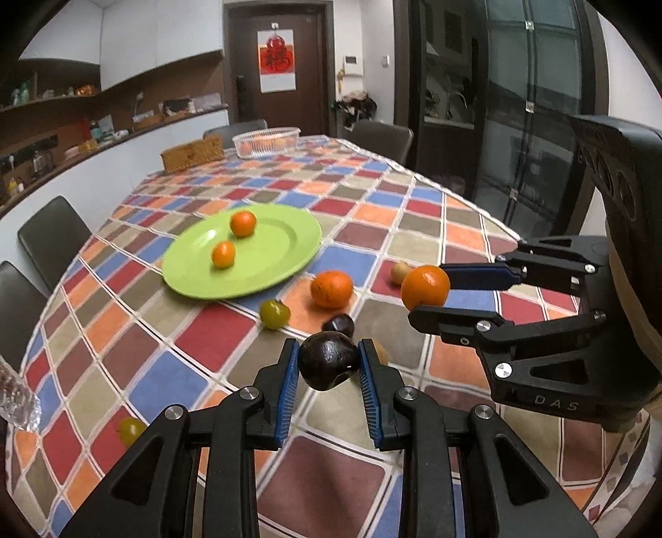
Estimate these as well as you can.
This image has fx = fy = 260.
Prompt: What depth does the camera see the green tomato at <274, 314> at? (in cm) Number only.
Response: 22.0

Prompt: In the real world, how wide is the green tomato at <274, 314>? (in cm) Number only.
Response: 2.6

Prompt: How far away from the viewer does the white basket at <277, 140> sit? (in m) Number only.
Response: 0.803

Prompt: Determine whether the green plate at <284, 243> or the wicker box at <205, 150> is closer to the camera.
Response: green plate

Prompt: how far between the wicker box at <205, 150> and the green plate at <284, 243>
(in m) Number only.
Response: 0.776

